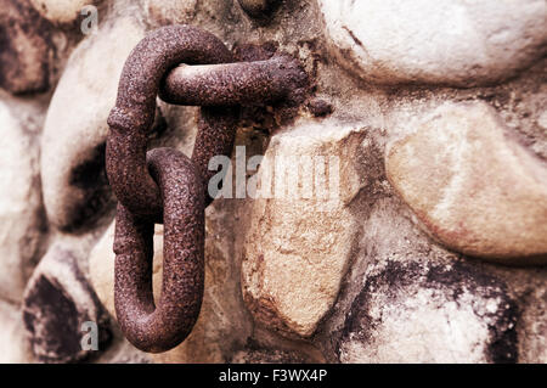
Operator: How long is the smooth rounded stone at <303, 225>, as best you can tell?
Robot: About 16.2 cm.
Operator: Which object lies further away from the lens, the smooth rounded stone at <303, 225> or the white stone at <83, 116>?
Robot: The white stone.
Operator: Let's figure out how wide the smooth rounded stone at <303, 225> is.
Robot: About 8.5 cm.
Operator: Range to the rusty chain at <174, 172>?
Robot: About 52.1 cm.
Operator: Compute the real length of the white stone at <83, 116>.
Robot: About 19.6 cm.
